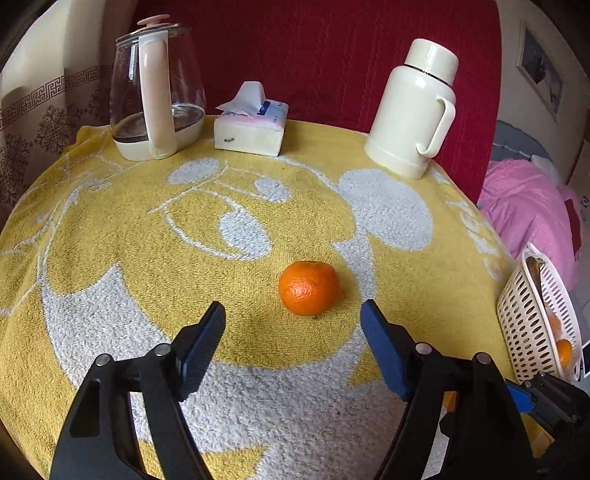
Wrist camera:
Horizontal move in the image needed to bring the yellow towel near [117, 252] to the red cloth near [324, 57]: right.
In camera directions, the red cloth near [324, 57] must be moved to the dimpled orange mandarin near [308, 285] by 10.4 cm to the left, 68.2 cm down and 46.4 cm back.
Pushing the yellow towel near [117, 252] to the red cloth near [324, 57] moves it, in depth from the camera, farther
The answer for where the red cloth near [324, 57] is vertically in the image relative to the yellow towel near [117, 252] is up.
